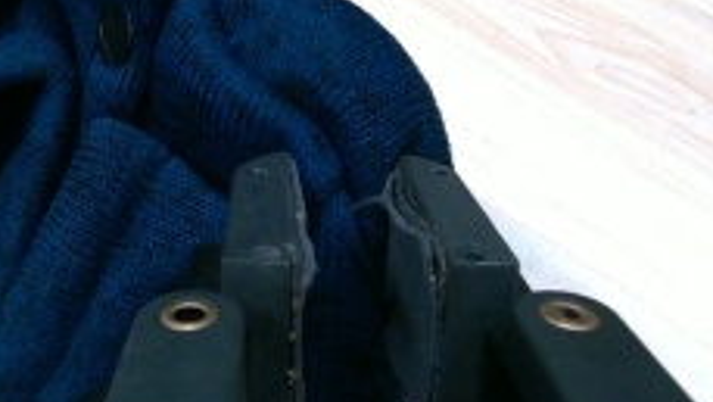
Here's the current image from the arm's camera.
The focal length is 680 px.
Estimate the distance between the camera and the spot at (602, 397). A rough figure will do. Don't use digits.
six centimetres
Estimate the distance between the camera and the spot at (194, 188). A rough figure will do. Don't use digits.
ten centimetres
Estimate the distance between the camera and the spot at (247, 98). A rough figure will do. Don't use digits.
nine centimetres
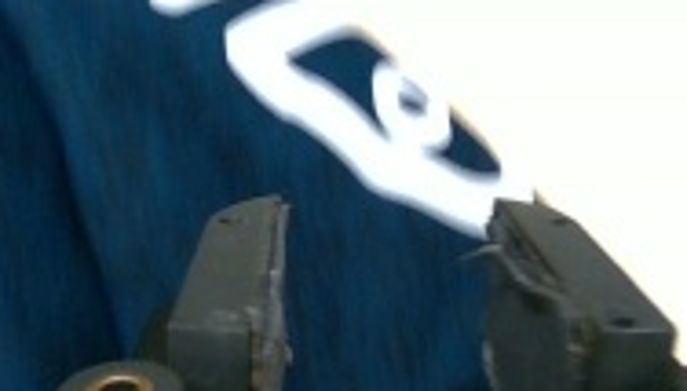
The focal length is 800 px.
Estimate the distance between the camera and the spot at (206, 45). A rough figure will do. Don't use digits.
eighteen centimetres
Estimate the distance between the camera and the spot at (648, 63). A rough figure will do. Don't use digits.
twenty-six centimetres
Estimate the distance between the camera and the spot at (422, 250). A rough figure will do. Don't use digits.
seventeen centimetres
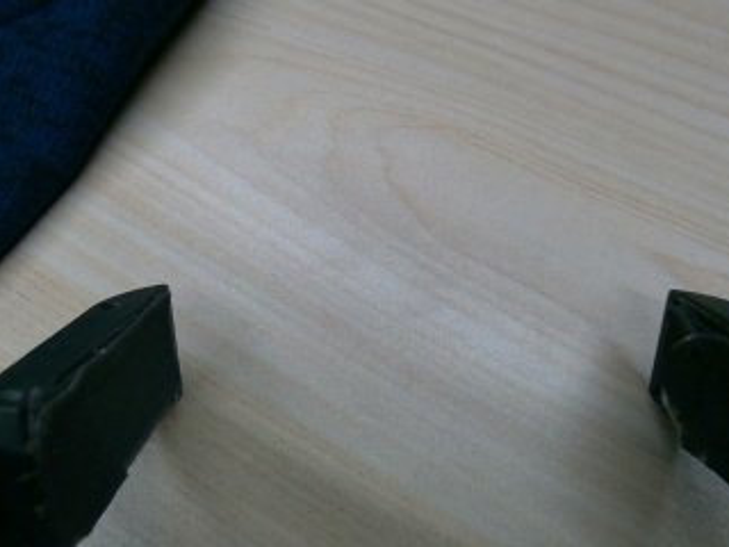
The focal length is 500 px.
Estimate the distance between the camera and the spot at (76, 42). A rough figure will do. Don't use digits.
thirteen centimetres
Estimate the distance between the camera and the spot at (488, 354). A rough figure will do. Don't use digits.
eleven centimetres
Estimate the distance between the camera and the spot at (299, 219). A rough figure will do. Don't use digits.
thirteen centimetres
